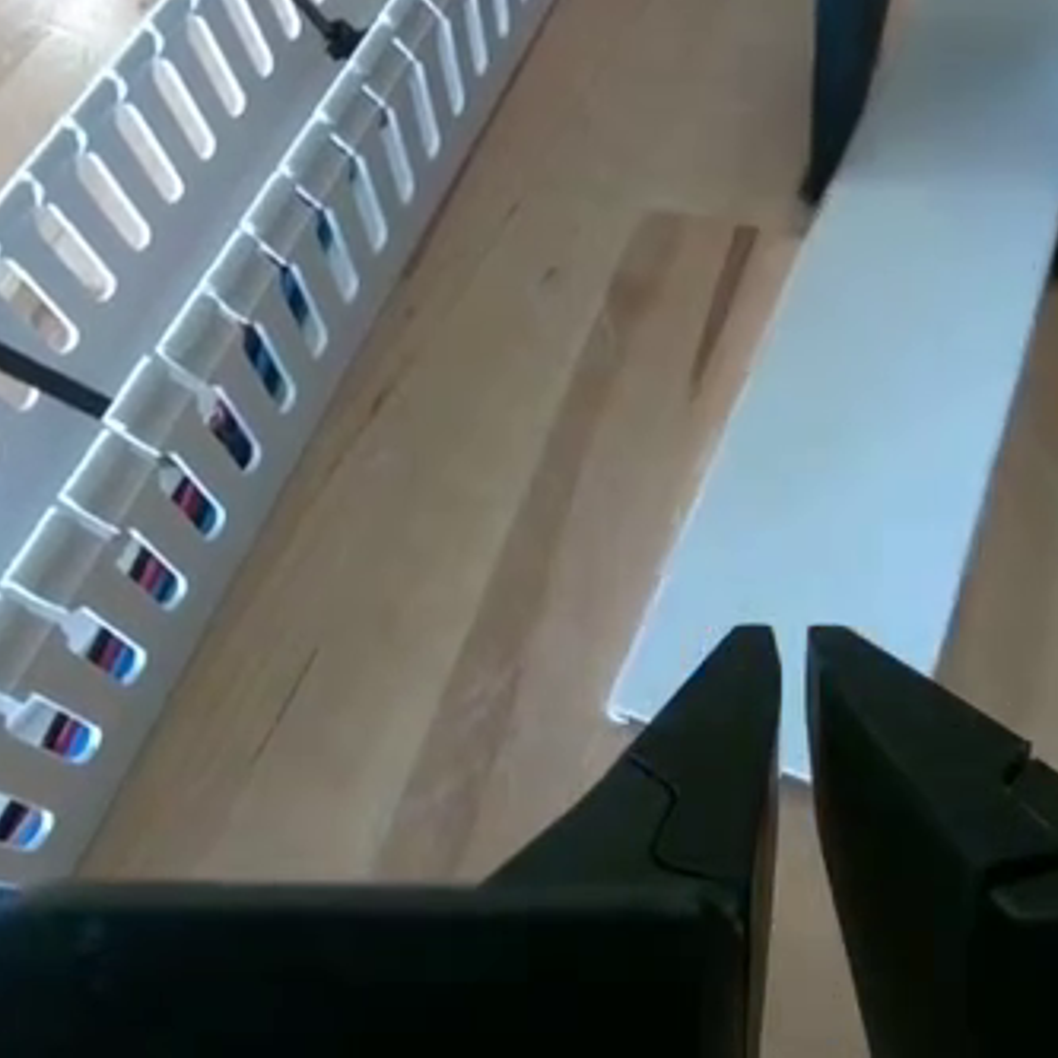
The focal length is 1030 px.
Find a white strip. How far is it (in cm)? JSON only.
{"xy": [830, 522], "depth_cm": 20.1}
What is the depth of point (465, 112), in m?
0.24
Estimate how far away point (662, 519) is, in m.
0.20
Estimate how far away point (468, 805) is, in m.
0.18
